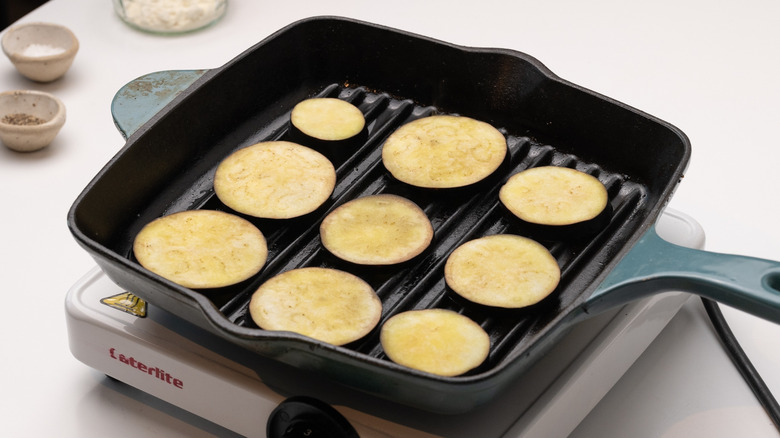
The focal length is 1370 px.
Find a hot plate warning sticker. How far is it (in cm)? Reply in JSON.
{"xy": [126, 304], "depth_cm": 64.6}
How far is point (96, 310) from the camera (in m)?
0.64
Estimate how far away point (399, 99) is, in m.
0.78
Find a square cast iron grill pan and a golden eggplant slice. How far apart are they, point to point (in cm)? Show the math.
Square cast iron grill pan: at (453, 212), depth ≈ 70.4 cm
Golden eggplant slice: at (201, 248), depth ≈ 66.1 cm
Gap across the image ≈ 12.5 cm
Depth gap = 70.4 − 66.1 = 4.3 cm
Distance = √(gap across the image² + depth gap²) = √(12.5² + 4.3²) = 13.2 cm
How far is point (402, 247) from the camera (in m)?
0.67
